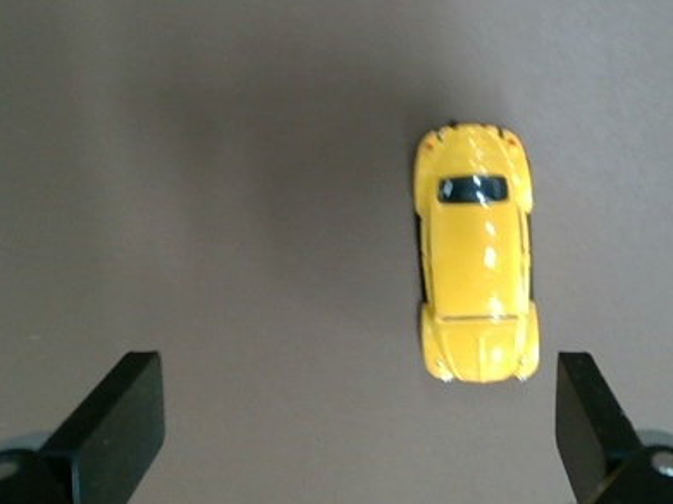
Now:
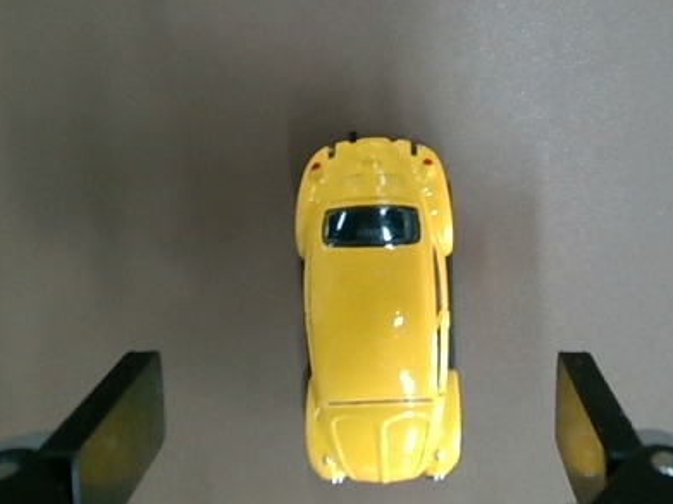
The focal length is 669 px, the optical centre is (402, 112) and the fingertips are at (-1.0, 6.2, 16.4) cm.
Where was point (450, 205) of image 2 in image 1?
[529, 175]
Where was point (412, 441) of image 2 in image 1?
[501, 353]
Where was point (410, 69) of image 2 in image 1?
[496, 72]
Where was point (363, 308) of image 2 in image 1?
[466, 250]
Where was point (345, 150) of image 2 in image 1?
[449, 134]
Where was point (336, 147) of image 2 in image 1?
[442, 131]
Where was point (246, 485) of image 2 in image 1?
[375, 386]
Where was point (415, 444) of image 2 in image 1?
[503, 355]
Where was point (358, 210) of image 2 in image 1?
[462, 179]
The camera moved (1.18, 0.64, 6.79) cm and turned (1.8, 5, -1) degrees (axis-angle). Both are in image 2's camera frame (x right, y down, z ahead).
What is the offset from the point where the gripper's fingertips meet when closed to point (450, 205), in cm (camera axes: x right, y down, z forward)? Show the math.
Same point in image 1: (529, 175)
Lens distortion: small
Corrected for the turn = (529, 175) rotated by (-1.8, -5, 1) degrees = (468, 197)
Disparity in x = 468 - 450 = 18 px
Pixels from centre = 468 - 402 = 66 px
Depth = (focal length * move right - pixels from centre * move ahead) / disparity = (669 * 1.18 - 66 * 6.79) / 18 = (789.42 - 448.14) / 18 = 341.28 / 18 = 19.0 cm
Right of the camera = (x - centre x) * depth / focal length = (450 - 402) * 19.0 / 669 = 1.4 cm
Down from the camera = (y - centre y) * depth / focal length = (205 - 112) * 19.0 / 669 = 2.6 cm
From the fingertips = (right, down, depth) - fingertips = (1.4, 2.6, 19.0) - (-1.0, 6.2, 16.4) = (2.4, -3.6, 2.6) cm
Between the fingers? no
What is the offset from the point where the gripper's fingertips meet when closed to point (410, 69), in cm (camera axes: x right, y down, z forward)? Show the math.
Same point in image 1: (496, 72)
Lens distortion: small
Corrected for the turn = (496, 72) rotated by (-1.8, -5, 1) degrees = (437, 94)
Disparity in x = 437 - 410 = 27 px
Pixels from centre = 437 - 402 = 35 px
Depth = (focal length * move right - pixels from centre * move ahead) / disparity = (669 * 1.18 - 35 * 6.79) / 27 = (789.42 - 237.65) / 27 = 551.77 / 27 = 20.4 cm
Right of the camera = (x - centre x) * depth / focal length = (410 - 402) * 20.4 / 669 = 0.2 cm
Down from the camera = (y - centre y) * depth / focal length = (69 - 112) * 20.4 / 669 = -1.3 cm
From the fingertips = (right, down, depth) - fingertips = (0.2, -1.3, 20.4) - (-1.0, 6.2, 16.4) = (1.2, -7.5, 4.0) cm
Between the fingers? no
